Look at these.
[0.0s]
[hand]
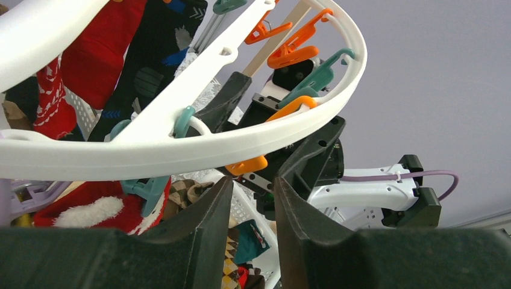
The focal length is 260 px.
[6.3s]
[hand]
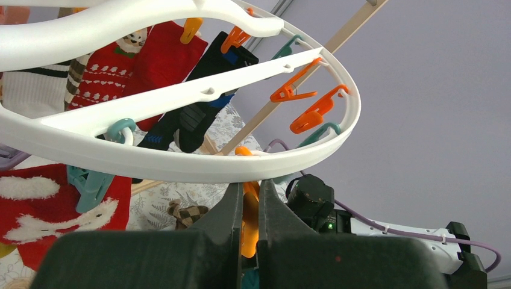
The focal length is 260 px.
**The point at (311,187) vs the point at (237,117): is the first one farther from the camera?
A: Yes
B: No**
B

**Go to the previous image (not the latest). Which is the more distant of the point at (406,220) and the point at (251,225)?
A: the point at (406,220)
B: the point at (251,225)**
B

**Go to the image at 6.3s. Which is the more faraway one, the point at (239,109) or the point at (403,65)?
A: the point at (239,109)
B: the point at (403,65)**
A

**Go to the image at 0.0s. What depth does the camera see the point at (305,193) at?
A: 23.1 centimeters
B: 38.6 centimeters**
A

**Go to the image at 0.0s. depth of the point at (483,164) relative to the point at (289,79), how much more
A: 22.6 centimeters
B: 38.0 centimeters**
B

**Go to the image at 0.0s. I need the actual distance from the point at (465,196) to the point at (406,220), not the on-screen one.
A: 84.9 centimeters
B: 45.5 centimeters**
B

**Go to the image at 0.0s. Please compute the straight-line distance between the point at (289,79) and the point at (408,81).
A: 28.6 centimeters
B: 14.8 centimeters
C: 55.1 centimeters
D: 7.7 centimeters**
C

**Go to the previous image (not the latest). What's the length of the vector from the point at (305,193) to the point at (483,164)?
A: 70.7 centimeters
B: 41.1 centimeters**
A

